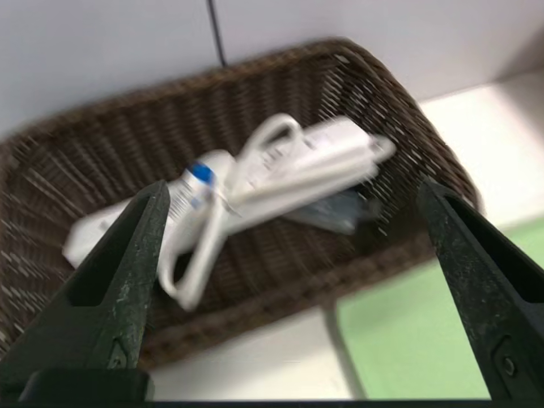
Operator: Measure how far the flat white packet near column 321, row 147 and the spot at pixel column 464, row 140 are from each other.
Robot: Approx. 7.5in
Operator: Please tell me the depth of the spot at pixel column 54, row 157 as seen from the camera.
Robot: Approx. 11.0in
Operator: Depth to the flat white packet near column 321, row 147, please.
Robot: Approx. 10.6in
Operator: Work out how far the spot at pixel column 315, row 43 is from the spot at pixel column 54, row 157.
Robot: Approx. 8.9in
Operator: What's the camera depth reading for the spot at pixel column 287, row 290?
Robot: Approx. 7.8in
